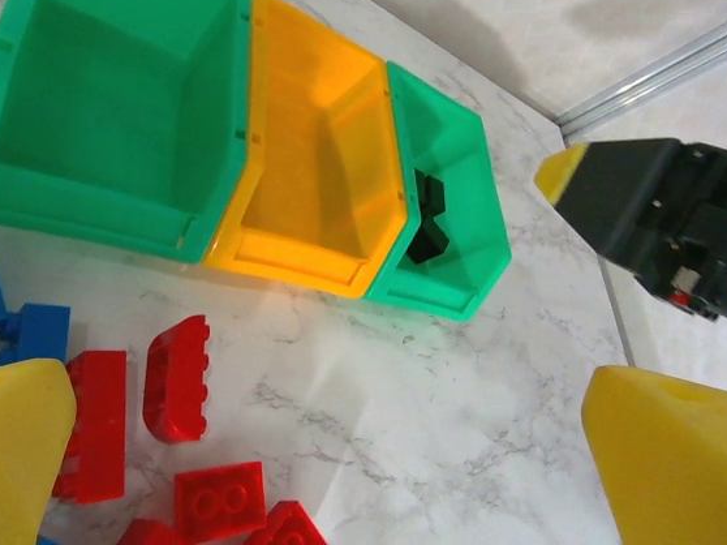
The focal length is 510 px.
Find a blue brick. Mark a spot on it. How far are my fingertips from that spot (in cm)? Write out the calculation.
Where the fingertips would meet: pixel (327, 389), depth: about 9.5 cm
Blue brick: pixel (35, 333), depth: about 22.1 cm
Ahead = object depth - fingertip depth = 22.1 - 9.5 = 12.6 cm
Right of the fingertips: about -12.6 cm
Down from the fingertips: about 1.5 cm
Total distance = sqrt(ahead^2 + right^2 + down^2) = sqrt(12.6^2 + (-12.6)^2 + 1.5^2) = 17.9 cm
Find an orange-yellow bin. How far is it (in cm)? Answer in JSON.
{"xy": [314, 218], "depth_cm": 39.2}
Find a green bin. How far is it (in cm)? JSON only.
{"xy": [106, 134], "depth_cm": 31.1}
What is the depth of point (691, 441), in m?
0.068
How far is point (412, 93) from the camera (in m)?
0.418
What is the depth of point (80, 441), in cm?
21.9
